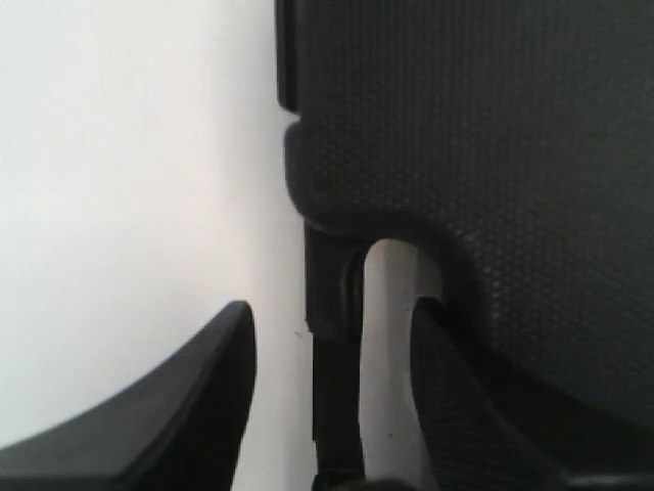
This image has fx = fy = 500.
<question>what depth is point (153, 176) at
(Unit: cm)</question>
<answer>It's 18.1 cm away.</answer>
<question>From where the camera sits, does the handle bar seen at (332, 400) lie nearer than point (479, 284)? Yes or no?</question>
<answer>no</answer>
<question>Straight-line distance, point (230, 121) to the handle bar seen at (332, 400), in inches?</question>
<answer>It's about 3.8 in.</answer>
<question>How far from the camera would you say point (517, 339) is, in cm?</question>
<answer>The depth is 10.0 cm.</answer>
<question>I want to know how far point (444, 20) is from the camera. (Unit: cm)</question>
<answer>About 9.6 cm.</answer>
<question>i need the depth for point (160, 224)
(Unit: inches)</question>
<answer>Looks like 7.2 in.</answer>
